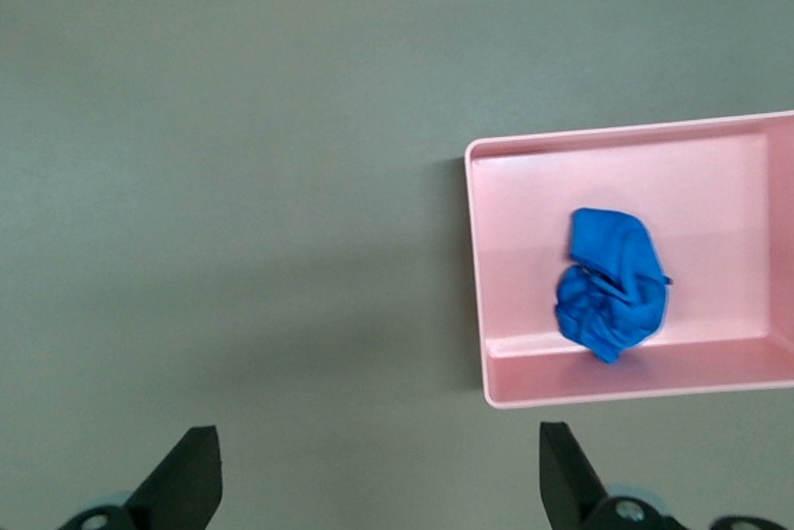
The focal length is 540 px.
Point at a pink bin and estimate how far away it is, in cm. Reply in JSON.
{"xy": [740, 199], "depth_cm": 54.5}
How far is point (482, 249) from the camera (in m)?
0.561
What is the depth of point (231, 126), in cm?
55.3
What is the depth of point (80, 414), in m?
0.603
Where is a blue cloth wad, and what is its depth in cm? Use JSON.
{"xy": [612, 294], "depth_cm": 51.3}
